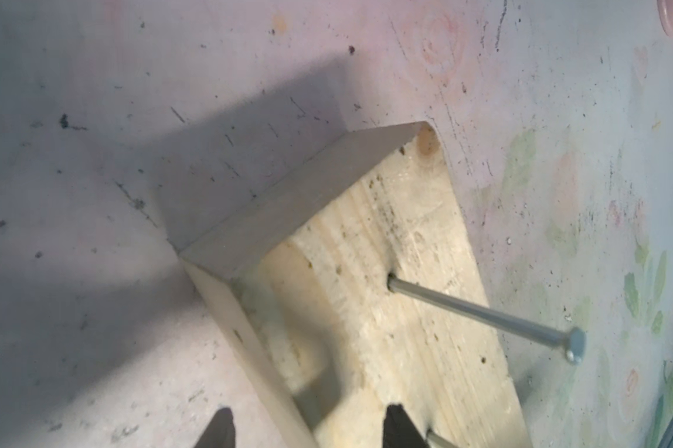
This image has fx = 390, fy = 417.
(1) how much do we shift the wrist sideways to center the fingers on the wooden block
Answer in cm.
Solution: 0.9 to the right
(2) How far in front of the tool tip does the wooden block sit along the gripper's axis, ignoring sideways offset (cm)? Digits only.
Solution: 1.2
